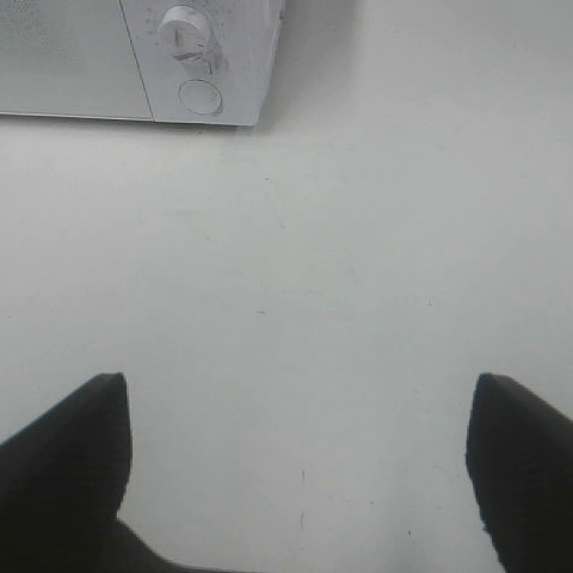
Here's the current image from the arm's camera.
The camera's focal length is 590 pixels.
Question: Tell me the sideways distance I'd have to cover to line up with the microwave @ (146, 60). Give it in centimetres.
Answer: It comes to 11.2 cm to the left.

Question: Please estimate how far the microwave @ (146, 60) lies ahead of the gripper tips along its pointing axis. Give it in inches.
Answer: 15.8 in in the pointing direction.

